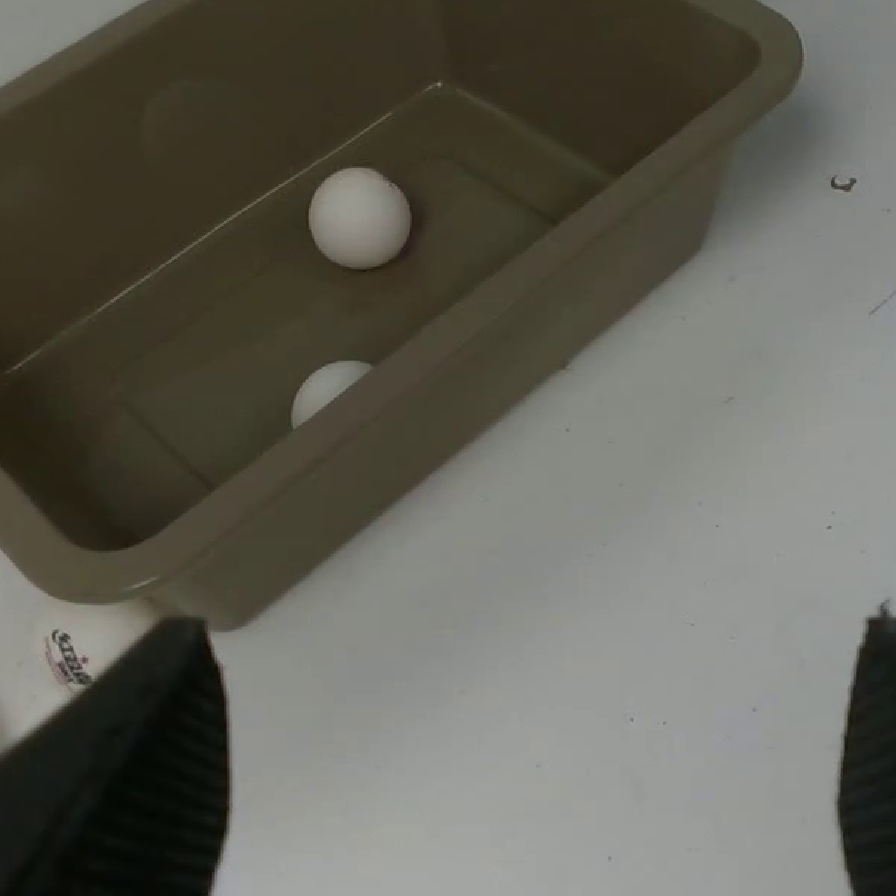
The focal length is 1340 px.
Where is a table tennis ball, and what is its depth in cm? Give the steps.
Pixel: (358, 207)
Endpoints: (323, 183), (394, 254)
Size in the image = sqrt((394 - 323)^2 + (254 - 183)^2) = 100 px
Actual size ≈ 4.0 cm
Depth = focal length * actual size / size in the image = 1340 * 4.0 / 100 = 53.6 cm
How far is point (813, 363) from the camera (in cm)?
50.0
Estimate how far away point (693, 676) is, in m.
0.42
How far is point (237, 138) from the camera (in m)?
0.56
